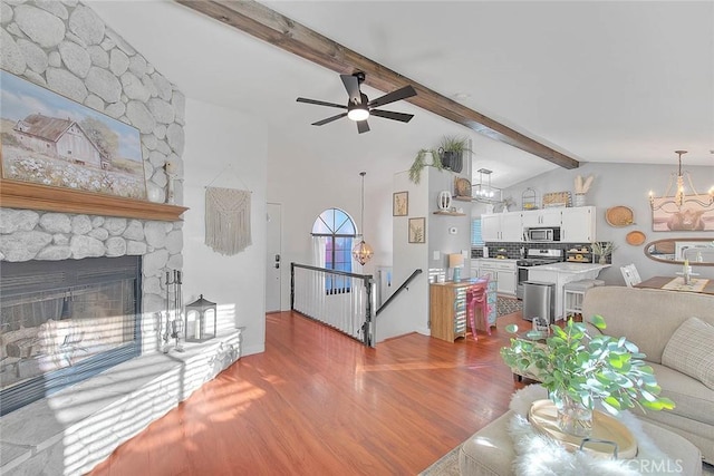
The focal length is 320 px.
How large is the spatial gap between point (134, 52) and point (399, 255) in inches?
157

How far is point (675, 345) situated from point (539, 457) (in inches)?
75.3

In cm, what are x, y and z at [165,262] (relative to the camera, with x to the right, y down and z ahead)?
(-186, 24, 310)

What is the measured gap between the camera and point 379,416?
253cm

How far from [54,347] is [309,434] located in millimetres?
1887

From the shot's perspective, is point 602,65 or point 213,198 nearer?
point 602,65

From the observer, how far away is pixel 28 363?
2070 mm

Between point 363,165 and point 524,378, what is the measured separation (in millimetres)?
4206

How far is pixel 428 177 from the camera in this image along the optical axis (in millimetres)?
4652

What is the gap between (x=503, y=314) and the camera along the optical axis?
5.88 metres

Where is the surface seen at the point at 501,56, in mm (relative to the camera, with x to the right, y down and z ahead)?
(1109, -1396, 2441)

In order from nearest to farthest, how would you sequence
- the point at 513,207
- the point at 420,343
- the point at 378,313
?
the point at 420,343
the point at 378,313
the point at 513,207

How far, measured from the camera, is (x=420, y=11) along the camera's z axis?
204cm

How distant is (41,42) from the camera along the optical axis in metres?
2.05

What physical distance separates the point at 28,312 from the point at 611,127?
579cm

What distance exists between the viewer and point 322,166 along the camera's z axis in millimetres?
5875

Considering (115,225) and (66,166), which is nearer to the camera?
(66,166)

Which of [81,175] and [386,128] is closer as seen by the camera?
[81,175]

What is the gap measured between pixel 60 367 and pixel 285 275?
3879 millimetres

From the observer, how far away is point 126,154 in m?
2.65

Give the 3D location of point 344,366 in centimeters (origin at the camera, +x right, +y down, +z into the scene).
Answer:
(-14, 141, 349)

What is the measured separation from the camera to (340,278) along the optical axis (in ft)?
20.1

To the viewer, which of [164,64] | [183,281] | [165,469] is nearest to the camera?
[165,469]
